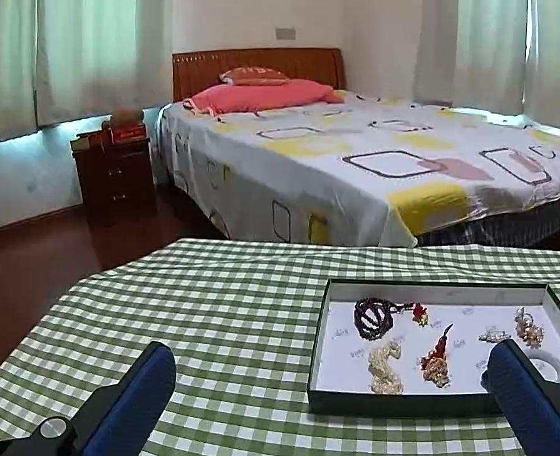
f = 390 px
- Say which is more distant from the camera: the point at (554, 312) or the point at (539, 15).
A: the point at (539, 15)
B: the point at (554, 312)
- A
- So how far is the point at (55, 89) from the point at (310, 103)?
A: 5 feet
B: 11 feet
- A
- Give me the depth of the point at (55, 89).
A: 6 feet
B: 13 feet
- A
